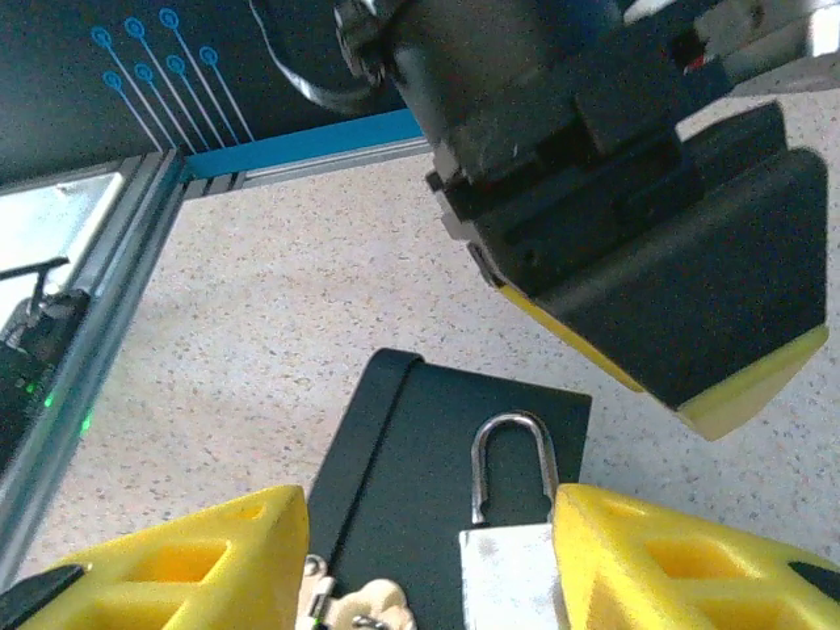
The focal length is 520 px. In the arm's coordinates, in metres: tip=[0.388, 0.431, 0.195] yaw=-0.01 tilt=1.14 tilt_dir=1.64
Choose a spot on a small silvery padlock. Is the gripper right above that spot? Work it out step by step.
Small silvery padlock: at (508, 565)
Spot straight below the gripper: (464, 572)
Gap right in the image: about 0.011 m
Gap up in the image: about 0.001 m
Image right, in the arm's axes = (cos(yaw), sin(yaw)) = (cos(-0.01), sin(-0.01)) = (1.000, -0.010)
Image up, in the arm's axes = (-sin(yaw), cos(yaw)) = (0.010, 1.000)
Move = gap right * image right + gap up * image up = 0.011 * (1.000, -0.010) + 0.001 * (0.010, 1.000) = (0.011, 0.001) m
Goal = tip + move = (0.388, 0.431) + (0.011, 0.001) = (0.399, 0.432) m
Distance to move = sqrt(0.011^2 + 0.001^2) = 0.011 m
Lined up (within 0.02 m)? 0.011 < 0.02, so yes
